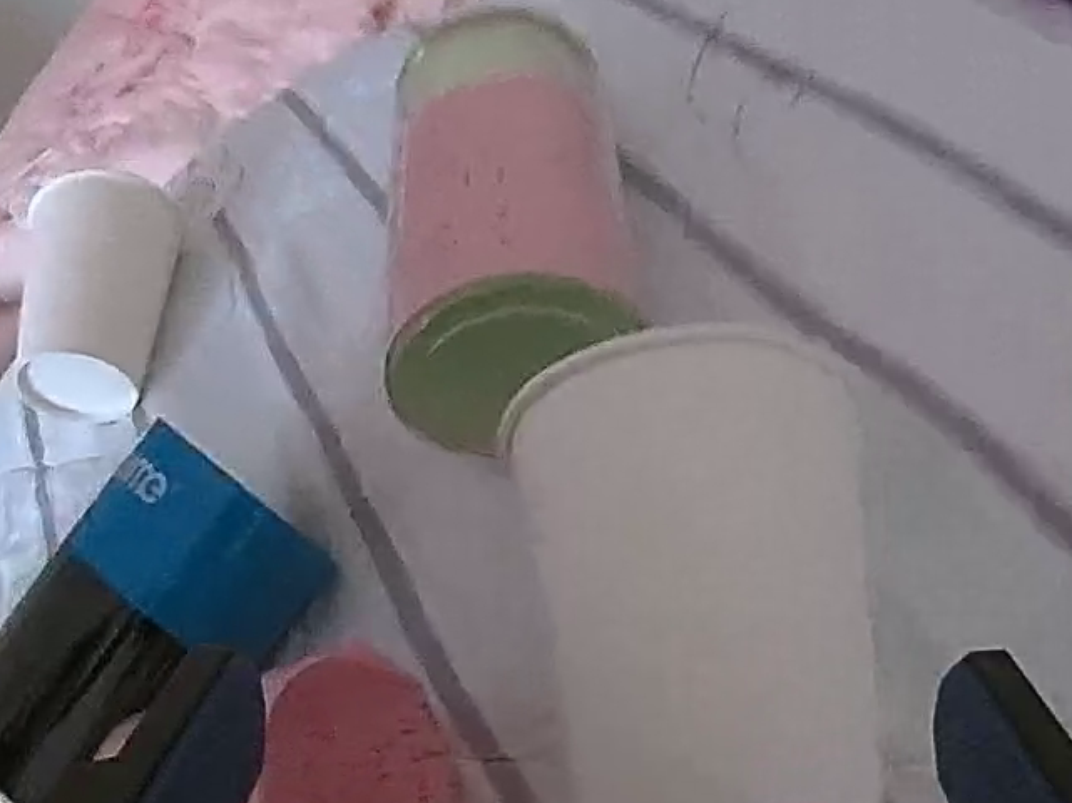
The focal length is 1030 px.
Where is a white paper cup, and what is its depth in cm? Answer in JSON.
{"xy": [683, 467], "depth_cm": 17.2}
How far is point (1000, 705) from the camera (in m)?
0.098
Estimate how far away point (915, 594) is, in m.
0.202
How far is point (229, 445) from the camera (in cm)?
34.0
